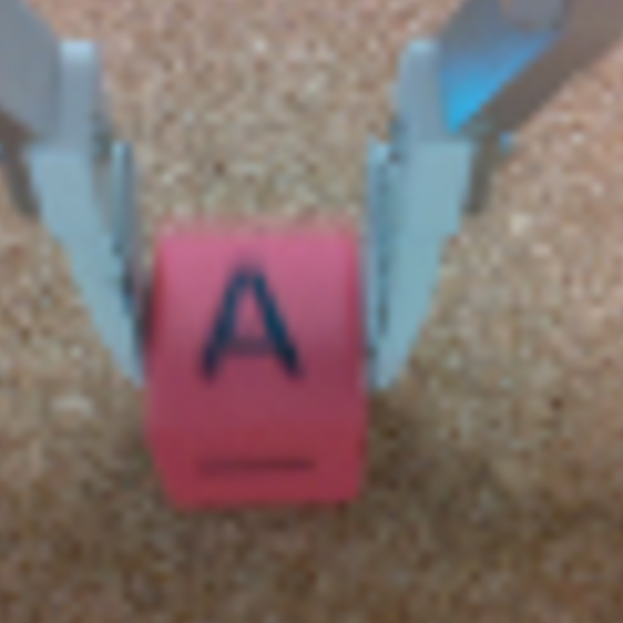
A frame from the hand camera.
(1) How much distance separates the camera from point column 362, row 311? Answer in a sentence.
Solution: Point column 362, row 311 sits 18.2 centimetres from the camera.
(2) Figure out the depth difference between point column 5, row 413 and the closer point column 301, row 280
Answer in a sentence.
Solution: Behind point column 301, row 280, at a greater camera distance, sits point column 5, row 413, by 2.7 centimetres.
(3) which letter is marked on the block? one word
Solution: A
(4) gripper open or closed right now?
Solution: Partly open, fingers either side of the block
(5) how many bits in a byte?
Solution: Eight bits
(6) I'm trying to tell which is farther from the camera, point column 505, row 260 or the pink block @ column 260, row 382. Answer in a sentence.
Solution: From the camera's viewpoint, the farther of point column 505, row 260 and the pink block @ column 260, row 382 is point column 505, row 260.
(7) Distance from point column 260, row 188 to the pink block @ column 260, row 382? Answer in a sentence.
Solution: Measured in 3D, the distance from the pink block @ column 260, row 382 to point column 260, row 188 is 7.5 centimetres.
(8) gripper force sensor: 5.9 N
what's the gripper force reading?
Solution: 5.9 N
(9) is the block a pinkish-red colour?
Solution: Yes, the block is pinkish-red.
